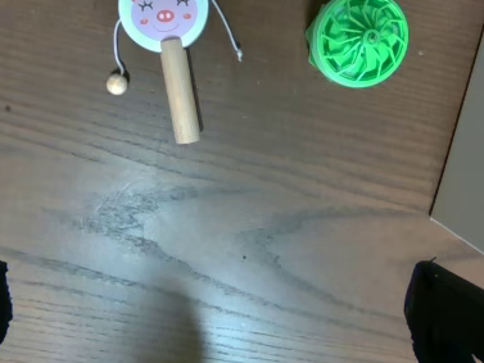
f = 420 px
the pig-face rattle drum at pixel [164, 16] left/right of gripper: left
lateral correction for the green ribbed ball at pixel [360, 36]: right
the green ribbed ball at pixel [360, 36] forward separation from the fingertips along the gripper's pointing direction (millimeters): 147
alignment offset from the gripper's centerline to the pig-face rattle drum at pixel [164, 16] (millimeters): 20 left / 31 up
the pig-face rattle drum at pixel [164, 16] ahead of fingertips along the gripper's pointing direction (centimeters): 16
